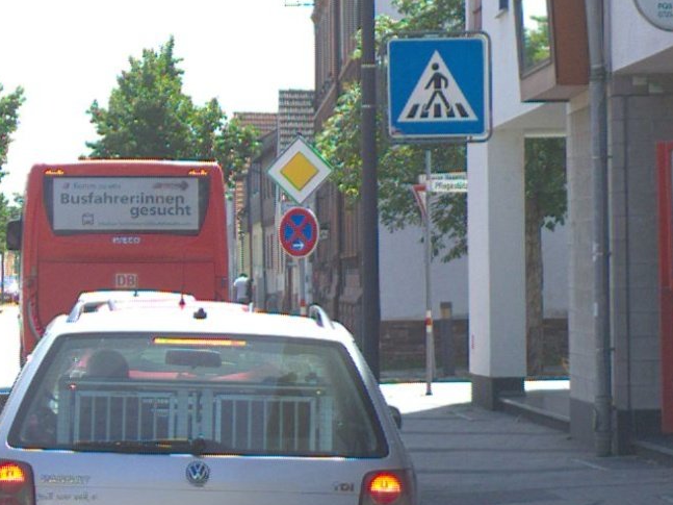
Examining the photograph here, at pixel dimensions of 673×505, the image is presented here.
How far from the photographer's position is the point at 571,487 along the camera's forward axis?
25.9m

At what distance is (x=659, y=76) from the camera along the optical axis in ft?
98.0

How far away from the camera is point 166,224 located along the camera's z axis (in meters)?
43.1

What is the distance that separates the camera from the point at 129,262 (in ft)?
141

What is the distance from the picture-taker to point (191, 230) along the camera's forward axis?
43131 mm
